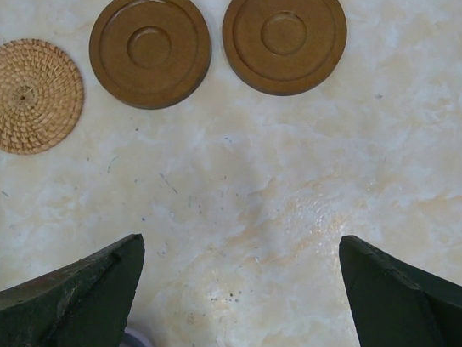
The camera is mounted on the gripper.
Seen from the wrist camera, is moving the woven coaster at (30,82) toward the wooden coaster at (284,36) a move to the right or to the left?
right
If the gripper moves 50 centimeters straight forward, do its fingertips undershoot the position level with the woven coaster at (30,82)? Reply YES or NO.
NO
